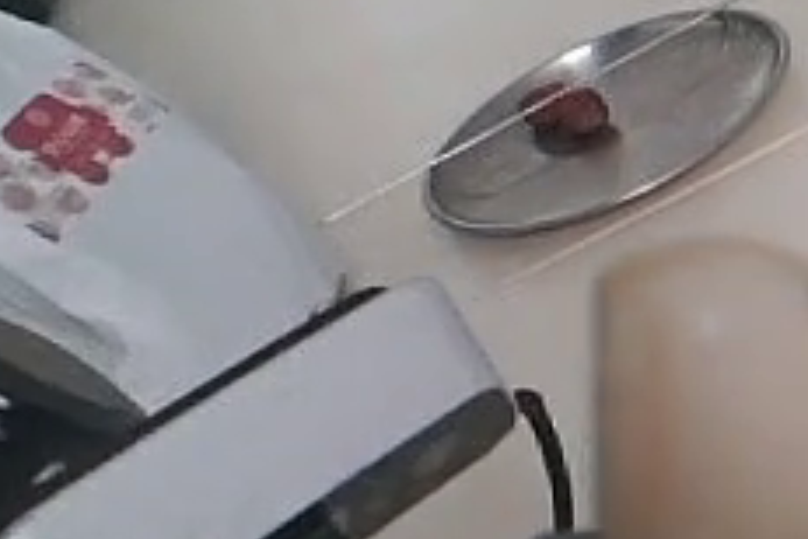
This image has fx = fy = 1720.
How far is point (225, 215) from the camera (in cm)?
79.4
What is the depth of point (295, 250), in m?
0.81
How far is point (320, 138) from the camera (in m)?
1.03
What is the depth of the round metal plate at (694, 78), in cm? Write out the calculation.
Actual size ≈ 20.2 cm
Opposite edges: (426, 204), (789, 39)
Size in the image = √((789 - 426)² + (204 - 39)²) = 399 px
Depth = focal length × actual size / size in the image = 1720 × 20.2 / 399 = 87.1 cm
